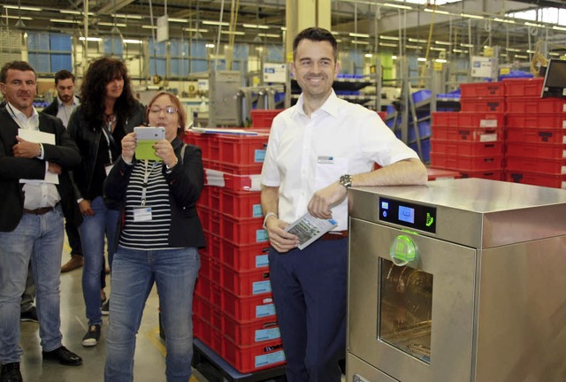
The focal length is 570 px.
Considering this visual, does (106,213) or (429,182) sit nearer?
(429,182)

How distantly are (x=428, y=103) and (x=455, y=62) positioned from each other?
33.3 ft

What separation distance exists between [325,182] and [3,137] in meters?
2.10

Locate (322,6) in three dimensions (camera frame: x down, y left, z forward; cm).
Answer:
(-225, -48, 698)

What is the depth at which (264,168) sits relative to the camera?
2580mm

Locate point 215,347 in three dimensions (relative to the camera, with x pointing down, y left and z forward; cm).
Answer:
(98, 43, 360)

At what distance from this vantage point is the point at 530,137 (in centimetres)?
619

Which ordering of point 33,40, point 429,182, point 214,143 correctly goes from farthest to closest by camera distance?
1. point 33,40
2. point 214,143
3. point 429,182

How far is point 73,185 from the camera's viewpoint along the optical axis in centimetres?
376

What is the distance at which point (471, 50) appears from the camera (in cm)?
1446

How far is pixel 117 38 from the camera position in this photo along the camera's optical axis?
59.0 ft

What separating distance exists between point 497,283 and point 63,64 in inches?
669

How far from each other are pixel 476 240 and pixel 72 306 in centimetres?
446

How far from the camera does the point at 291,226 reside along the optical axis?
7.07ft

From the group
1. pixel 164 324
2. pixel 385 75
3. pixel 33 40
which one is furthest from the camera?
pixel 385 75

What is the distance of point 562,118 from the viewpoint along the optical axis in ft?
19.3

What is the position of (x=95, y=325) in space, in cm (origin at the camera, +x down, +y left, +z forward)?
(98, 136, 418)

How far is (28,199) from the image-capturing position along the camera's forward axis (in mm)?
3387

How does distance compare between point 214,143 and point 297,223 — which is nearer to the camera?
point 297,223

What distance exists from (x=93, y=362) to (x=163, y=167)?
185cm

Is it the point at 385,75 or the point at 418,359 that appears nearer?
the point at 418,359

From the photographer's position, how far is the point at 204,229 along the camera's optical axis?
3.61 m

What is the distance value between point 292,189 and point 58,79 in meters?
3.51
